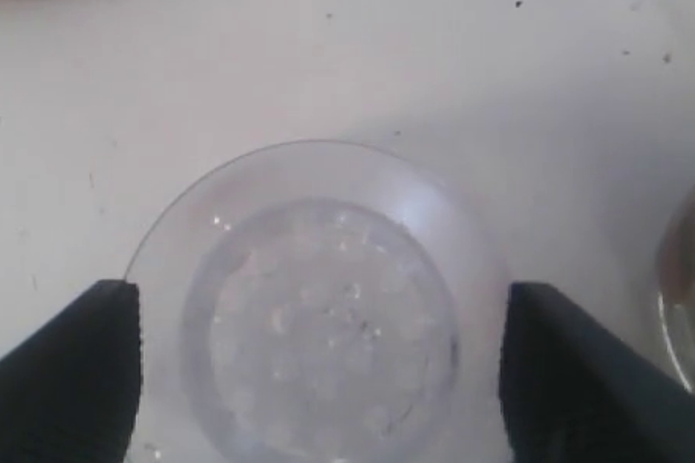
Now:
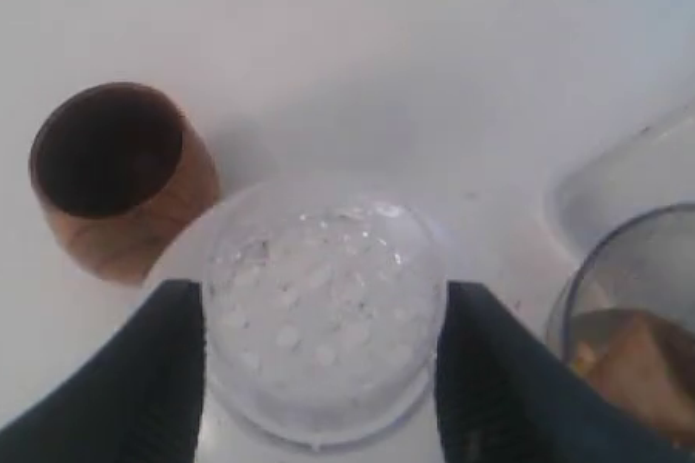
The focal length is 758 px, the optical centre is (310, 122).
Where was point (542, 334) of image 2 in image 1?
out of view
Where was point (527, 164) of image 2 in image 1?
out of view
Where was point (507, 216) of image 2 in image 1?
out of view
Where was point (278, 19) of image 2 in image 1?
out of view
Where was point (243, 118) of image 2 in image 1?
out of view
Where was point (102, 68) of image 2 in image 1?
out of view
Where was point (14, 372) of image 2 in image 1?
out of view
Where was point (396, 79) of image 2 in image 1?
out of view
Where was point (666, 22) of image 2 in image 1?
out of view
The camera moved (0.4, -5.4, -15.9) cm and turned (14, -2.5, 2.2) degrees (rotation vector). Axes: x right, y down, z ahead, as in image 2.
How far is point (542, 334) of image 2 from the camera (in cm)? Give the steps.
Match in image 1: out of view, so can't triangulate
Estimated depth ≈ 34.0 cm
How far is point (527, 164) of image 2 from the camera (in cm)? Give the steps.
Match in image 1: out of view, so can't triangulate
Estimated depth ≈ 38.6 cm
